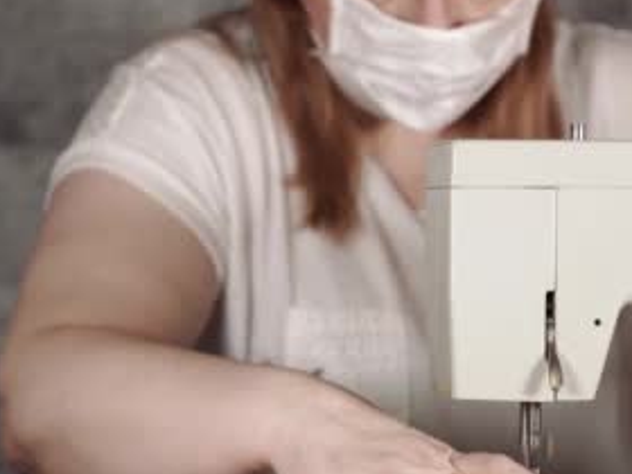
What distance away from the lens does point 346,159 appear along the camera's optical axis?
2.19 meters

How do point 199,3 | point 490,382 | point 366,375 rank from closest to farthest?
point 490,382
point 366,375
point 199,3

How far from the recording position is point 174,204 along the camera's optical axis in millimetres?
2029

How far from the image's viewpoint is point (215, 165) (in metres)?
2.13

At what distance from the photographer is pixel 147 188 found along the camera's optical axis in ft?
6.60

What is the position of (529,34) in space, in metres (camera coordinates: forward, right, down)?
(2.10, 0.22, -0.21)

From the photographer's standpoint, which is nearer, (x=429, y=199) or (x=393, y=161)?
(x=429, y=199)

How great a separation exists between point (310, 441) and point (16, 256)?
7.16 ft

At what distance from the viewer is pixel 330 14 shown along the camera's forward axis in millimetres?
2028

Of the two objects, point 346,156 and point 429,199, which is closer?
point 429,199

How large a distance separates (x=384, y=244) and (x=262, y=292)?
14 cm

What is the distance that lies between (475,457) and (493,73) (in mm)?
746

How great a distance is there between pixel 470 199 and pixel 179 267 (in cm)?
61

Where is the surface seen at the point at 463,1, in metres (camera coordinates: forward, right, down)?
(2.00, 0.15, -0.24)

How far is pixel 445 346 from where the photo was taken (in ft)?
4.89

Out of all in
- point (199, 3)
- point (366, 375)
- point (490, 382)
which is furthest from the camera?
point (199, 3)

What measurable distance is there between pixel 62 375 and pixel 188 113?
47 centimetres

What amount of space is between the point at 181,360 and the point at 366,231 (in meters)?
0.59

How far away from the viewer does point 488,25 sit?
77.9 inches

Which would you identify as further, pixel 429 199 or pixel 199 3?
pixel 199 3

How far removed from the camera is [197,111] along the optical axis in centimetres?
214

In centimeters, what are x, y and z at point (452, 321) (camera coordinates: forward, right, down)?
(147, 10, 6)

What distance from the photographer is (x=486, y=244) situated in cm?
146
